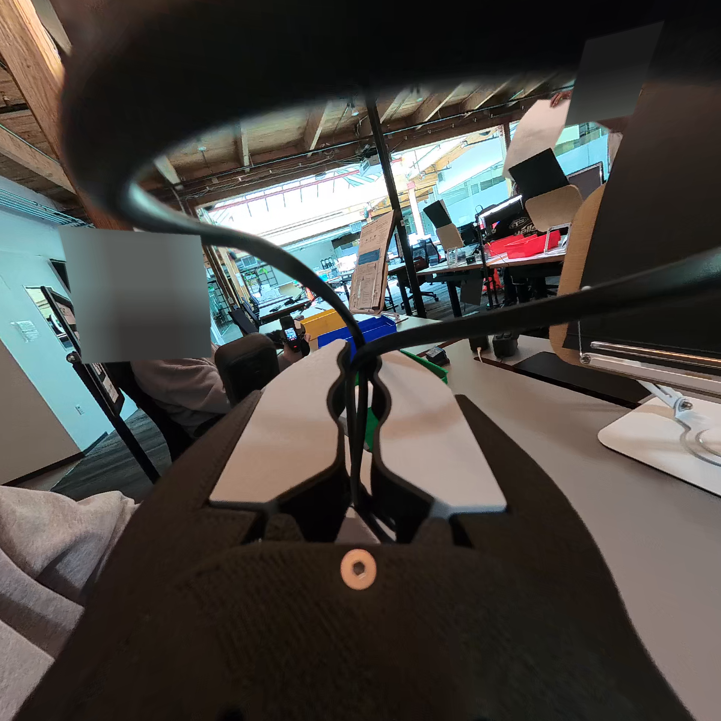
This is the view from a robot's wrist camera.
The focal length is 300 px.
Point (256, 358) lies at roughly 0.23 m from the camera.
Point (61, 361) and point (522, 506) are 5.10 m apart.
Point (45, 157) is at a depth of 3.79 m.
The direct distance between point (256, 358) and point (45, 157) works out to 5.84 m.
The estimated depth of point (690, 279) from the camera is 0.05 m.
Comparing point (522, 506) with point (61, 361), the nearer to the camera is point (522, 506).
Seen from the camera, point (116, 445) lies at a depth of 3.40 m.
